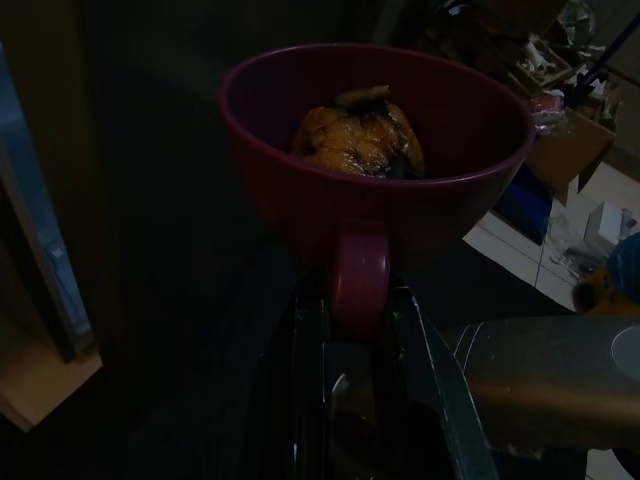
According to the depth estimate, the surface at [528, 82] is 93.4 centimetres from the camera.
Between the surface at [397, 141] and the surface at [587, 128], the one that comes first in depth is the surface at [397, 141].
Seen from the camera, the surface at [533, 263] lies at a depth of 104.9 centimetres.
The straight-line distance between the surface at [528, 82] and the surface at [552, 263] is 46.0 centimetres.
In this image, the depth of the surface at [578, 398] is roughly 24.0 centimetres.
